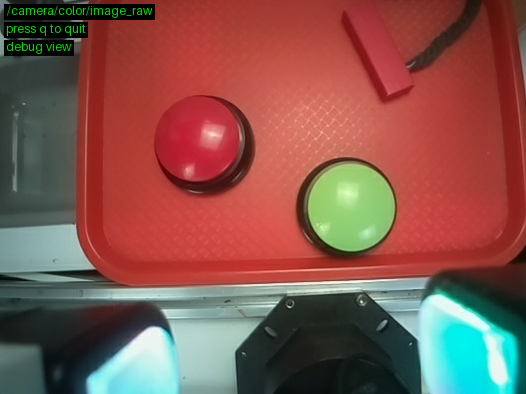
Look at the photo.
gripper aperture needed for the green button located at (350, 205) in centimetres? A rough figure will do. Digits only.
8

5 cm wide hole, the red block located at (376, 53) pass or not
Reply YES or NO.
YES.

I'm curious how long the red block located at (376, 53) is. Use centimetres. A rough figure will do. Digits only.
9

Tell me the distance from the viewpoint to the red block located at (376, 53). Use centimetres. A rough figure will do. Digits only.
29

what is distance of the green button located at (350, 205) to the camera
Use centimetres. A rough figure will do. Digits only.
26

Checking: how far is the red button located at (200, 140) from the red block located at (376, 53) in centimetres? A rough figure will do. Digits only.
17

